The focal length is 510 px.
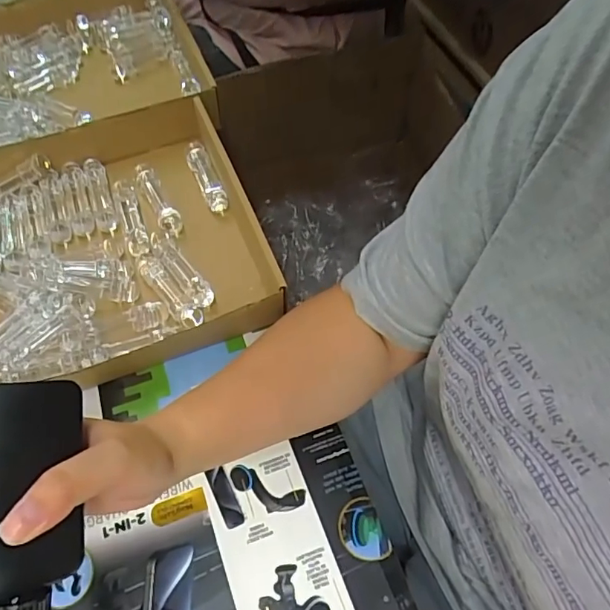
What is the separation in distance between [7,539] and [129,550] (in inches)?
7.60

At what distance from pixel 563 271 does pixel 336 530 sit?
9.43 inches

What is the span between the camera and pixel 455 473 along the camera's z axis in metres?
0.442

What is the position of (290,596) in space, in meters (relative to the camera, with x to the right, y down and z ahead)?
(-0.011, 0.205, 0.363)

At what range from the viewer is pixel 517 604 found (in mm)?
376

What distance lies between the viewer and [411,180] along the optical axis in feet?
3.353

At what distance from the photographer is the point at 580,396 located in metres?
0.286

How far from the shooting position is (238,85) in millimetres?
805

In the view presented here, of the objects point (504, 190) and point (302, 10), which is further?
point (302, 10)

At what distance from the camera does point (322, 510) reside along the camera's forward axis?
1.285 ft

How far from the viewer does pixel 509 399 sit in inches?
12.52

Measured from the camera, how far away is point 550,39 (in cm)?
26.7

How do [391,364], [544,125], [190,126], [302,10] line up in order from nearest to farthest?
[544,125]
[391,364]
[190,126]
[302,10]

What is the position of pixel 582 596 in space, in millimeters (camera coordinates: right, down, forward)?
(141, 150, 281)

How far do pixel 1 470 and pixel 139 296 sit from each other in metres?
0.284

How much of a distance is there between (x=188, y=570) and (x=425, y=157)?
34.67 inches

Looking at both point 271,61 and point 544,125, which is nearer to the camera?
point 544,125

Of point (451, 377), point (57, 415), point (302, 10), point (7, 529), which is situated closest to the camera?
point (7, 529)

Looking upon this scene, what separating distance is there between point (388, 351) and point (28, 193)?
41.3 cm

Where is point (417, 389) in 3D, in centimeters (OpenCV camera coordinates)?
(11.4, 8.7, 54.2)

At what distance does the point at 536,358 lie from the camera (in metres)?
0.306

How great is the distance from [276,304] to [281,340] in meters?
0.062

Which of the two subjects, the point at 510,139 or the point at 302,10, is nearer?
the point at 510,139
